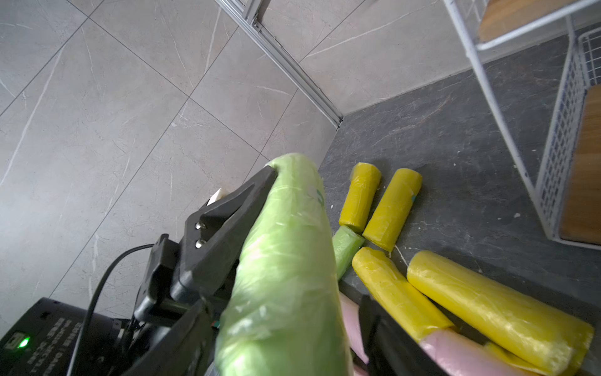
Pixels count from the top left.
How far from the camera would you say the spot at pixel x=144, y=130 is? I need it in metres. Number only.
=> 0.54
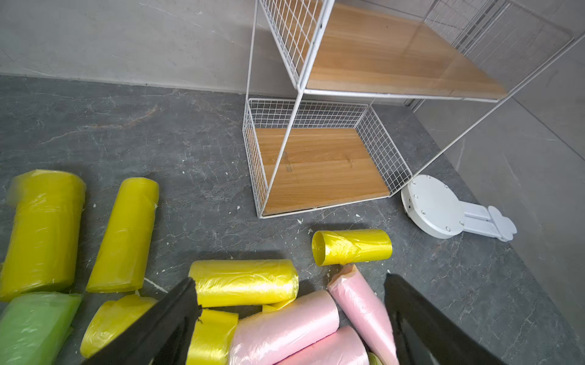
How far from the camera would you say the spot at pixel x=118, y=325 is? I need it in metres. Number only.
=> 0.21
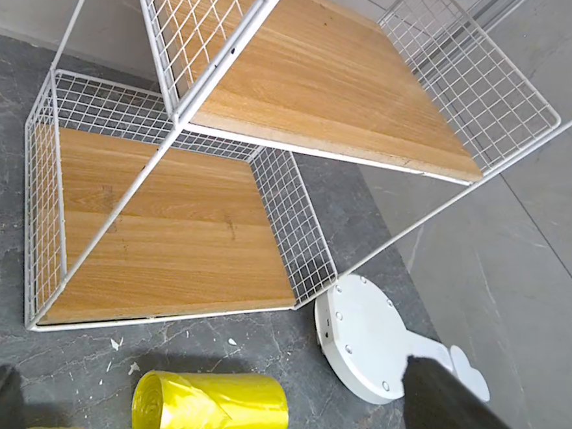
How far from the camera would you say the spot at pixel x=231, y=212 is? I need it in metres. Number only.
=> 0.54
